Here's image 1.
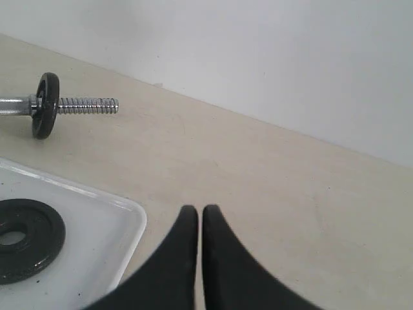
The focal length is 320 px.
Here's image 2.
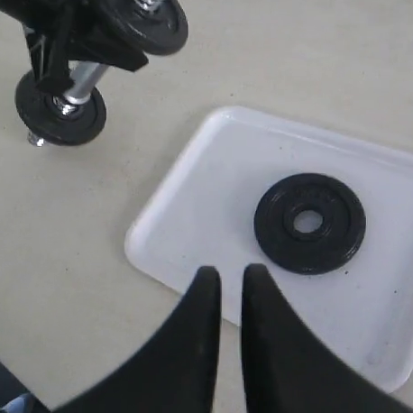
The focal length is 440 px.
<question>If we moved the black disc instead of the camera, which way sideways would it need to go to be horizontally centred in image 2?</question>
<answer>left</answer>
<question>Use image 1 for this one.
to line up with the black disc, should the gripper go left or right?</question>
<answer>left</answer>
